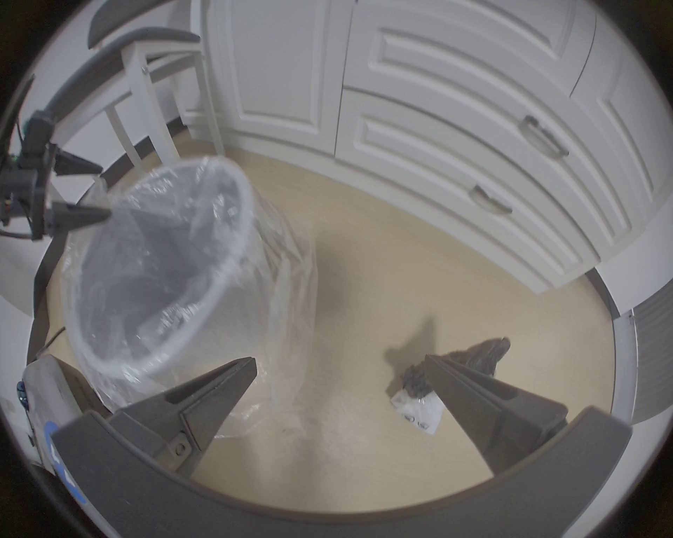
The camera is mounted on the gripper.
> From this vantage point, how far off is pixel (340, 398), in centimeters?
Approximately 27.4 cm.
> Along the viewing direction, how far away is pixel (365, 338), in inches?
Approximately 12.9 in.
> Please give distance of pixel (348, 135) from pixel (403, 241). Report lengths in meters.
Approximately 0.293 m.
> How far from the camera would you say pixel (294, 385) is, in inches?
Approximately 10.9 in.
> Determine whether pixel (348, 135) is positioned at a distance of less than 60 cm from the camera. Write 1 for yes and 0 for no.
1
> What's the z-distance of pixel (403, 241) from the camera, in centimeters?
Approximately 43.9 cm.
